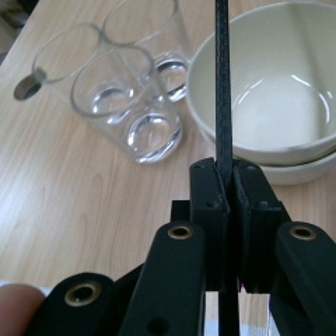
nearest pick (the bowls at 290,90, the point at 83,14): The bowls at 290,90
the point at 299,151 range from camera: 15.8 cm
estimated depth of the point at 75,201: 31.0 cm
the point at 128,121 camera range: 23.9 cm
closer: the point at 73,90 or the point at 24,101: The point at 73,90
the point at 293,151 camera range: 15.8 cm
